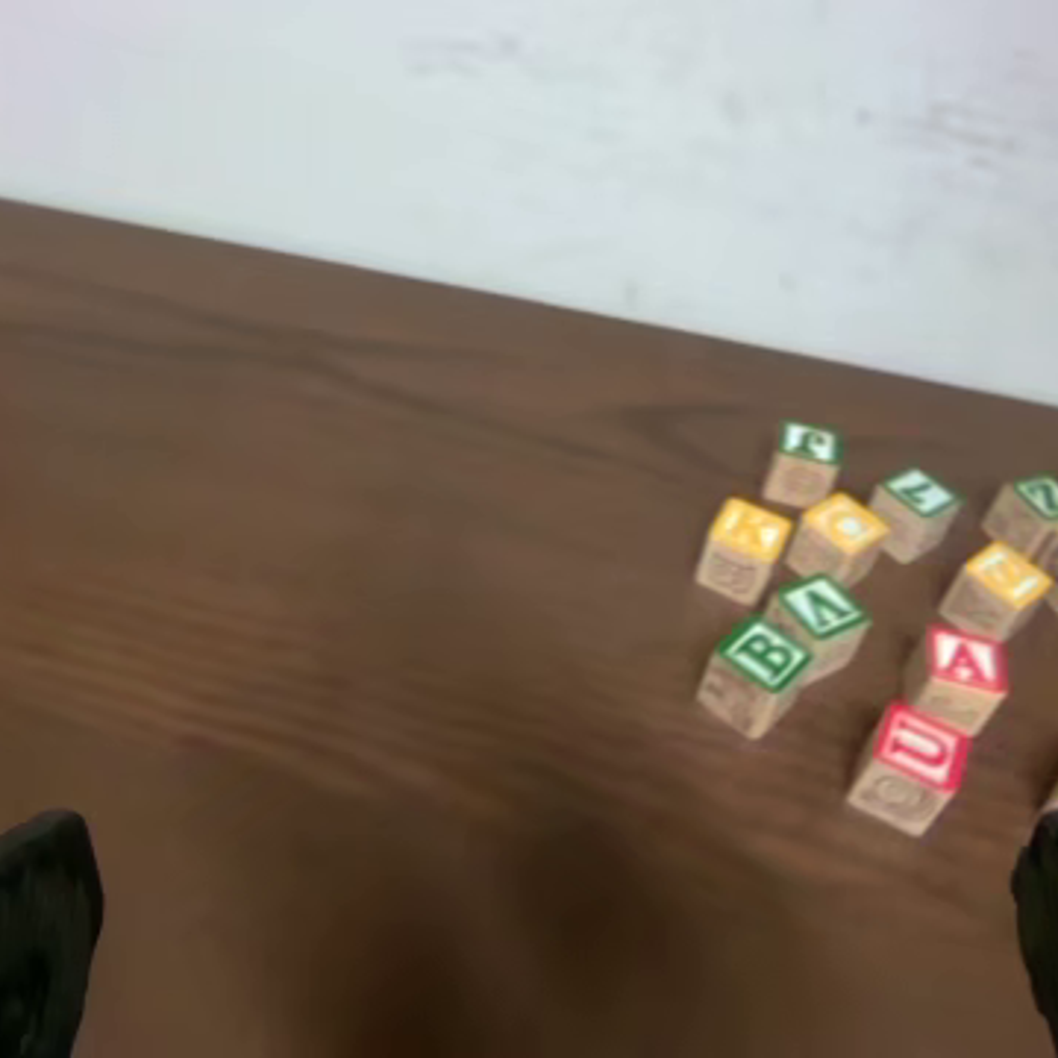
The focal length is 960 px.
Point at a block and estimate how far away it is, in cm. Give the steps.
Location: (912, 762)
Opposite edges: (884, 822), (934, 722)
Apparent span = sqrt((934 - 884)^2 + (822 - 722)^2) = 112 px
Actual span ≈ 4.1 cm
Distance from the camera = focal length * actual span / apparent span = 960 * 4.1 / 112 = 35.1 cm
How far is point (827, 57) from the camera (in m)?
0.479
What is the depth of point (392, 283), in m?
0.596
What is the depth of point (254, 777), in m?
0.342
